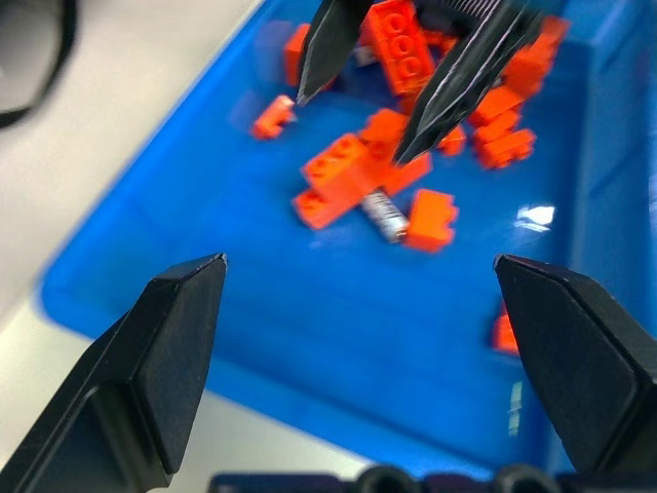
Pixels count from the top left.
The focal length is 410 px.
[request] Is the point at (x=290, y=227) further away from the camera than the point at (x=140, y=32)?
[reply] no
[request] Assess if the point at (x=87, y=157) is at a larger distance from the camera than the point at (x=166, y=148).
[reply] yes
[request] In terms of depth, which comes first from the camera: the point at (x=275, y=410) or the small shiny grey battery at (x=384, y=216)?
[reply] point at (x=275, y=410)
[request] Determine whether the point at (x=494, y=240) is positioned at a distance of less than 480 mm from the camera.
[reply] yes
